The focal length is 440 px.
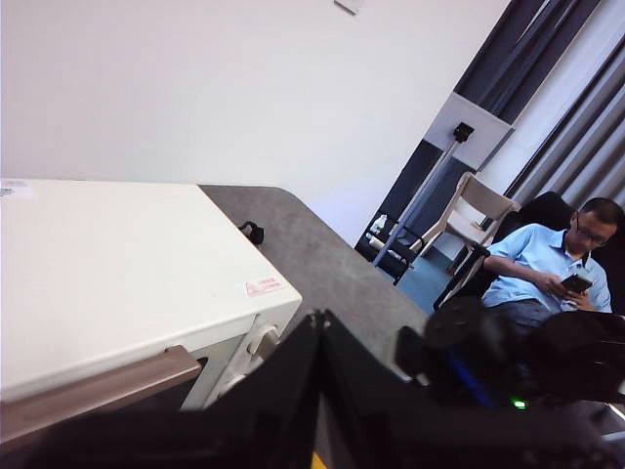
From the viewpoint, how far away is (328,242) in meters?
1.048

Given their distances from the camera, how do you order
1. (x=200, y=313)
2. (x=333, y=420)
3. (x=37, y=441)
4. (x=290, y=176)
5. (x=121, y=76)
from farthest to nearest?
(x=290, y=176)
(x=121, y=76)
(x=200, y=313)
(x=37, y=441)
(x=333, y=420)

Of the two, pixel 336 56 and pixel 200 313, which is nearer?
pixel 200 313

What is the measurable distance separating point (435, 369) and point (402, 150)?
49.78 inches

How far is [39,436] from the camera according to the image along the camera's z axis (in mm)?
245

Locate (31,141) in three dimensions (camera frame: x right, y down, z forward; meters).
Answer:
(-0.427, -0.139, 0.660)

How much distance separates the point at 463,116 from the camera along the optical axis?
1573 millimetres

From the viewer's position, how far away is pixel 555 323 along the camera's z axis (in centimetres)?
28.4

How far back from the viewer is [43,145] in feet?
2.220

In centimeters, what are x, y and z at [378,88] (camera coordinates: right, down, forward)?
(15.3, -38.3, 115.9)

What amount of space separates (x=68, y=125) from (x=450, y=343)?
65.7 centimetres

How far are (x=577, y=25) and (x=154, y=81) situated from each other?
253.4cm

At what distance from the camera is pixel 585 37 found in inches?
95.18

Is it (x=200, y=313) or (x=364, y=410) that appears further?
(x=200, y=313)

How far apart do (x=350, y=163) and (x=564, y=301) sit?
1.115 m

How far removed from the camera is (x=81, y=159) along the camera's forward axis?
28.83 inches

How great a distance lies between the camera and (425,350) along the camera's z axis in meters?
0.305

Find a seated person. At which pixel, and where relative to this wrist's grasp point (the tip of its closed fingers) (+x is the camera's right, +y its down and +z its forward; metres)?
[552,278], offset (0.937, 0.147, 1.676)
